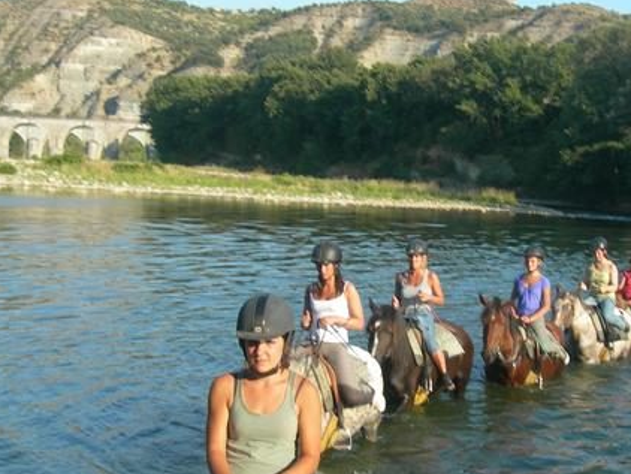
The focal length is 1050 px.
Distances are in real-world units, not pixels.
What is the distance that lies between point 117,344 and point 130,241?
19.9 meters

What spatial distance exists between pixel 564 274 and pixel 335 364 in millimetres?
20678

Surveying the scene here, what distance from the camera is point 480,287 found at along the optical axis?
27.3 m

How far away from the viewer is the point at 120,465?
1118 cm

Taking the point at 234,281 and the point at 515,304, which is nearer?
the point at 515,304

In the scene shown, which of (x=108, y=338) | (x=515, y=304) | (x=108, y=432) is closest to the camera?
(x=108, y=432)

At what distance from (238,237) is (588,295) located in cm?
2491

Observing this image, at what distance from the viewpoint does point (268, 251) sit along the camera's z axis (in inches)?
1399

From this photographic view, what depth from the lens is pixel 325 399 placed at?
10.6 metres

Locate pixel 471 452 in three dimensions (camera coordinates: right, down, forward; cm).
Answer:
(178, 246, 1173)

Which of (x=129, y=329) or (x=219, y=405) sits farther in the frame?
(x=129, y=329)

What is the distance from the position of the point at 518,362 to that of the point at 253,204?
5367 centimetres

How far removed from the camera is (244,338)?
19.1 feet

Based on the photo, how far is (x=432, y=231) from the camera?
49180 mm

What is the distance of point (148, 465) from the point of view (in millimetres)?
11186

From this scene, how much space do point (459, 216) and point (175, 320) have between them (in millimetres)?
43917

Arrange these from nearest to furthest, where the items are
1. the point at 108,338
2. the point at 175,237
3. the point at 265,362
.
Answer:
the point at 265,362
the point at 108,338
the point at 175,237

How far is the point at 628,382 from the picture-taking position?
15.5 m

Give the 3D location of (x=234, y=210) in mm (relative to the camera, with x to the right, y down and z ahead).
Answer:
(-4566, -1492, 60193)

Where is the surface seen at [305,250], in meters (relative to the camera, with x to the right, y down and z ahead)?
(-0.33, 0.48, 36.77)

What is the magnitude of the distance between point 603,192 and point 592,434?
64.5 m

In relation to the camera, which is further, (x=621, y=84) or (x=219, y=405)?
(x=621, y=84)

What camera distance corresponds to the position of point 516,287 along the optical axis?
15347 millimetres
